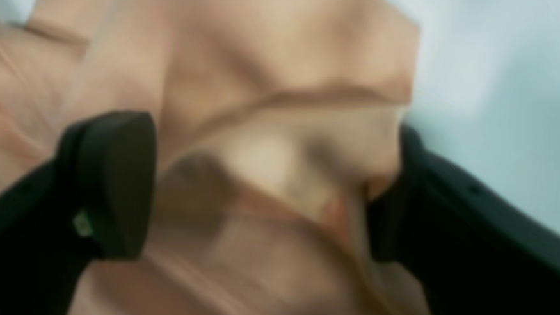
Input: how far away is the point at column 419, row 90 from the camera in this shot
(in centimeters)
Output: About 12 cm from the camera.
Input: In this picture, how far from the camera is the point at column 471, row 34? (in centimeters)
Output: The depth is 13 cm.
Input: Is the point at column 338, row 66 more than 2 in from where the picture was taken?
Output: Yep.
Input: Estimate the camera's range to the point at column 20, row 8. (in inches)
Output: It's 6 in away.
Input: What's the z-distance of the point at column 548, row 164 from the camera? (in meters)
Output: Roughly 0.12 m from the viewpoint.
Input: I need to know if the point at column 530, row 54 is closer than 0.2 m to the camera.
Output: Yep.
